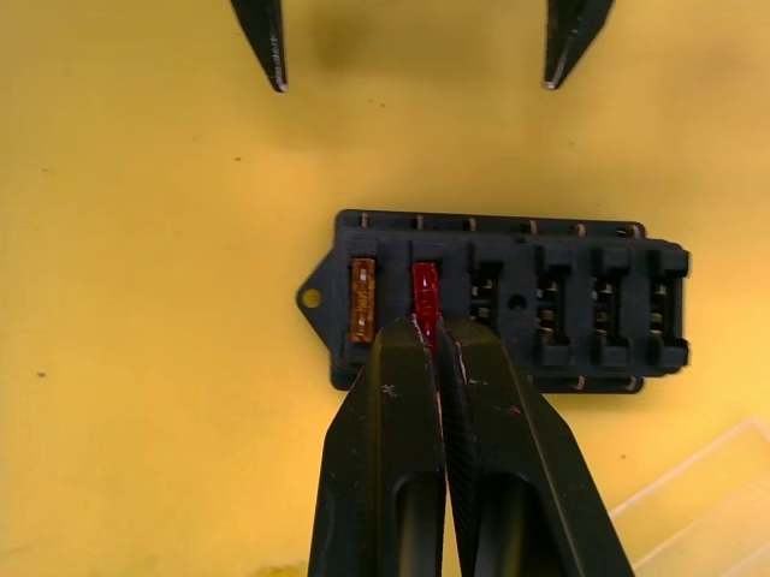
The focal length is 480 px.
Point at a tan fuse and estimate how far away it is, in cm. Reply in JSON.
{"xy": [361, 298], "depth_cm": 10.8}
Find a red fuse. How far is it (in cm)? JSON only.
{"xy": [425, 296], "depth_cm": 10.6}
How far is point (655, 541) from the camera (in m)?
0.137
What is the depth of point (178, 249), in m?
0.130
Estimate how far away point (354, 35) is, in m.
0.136
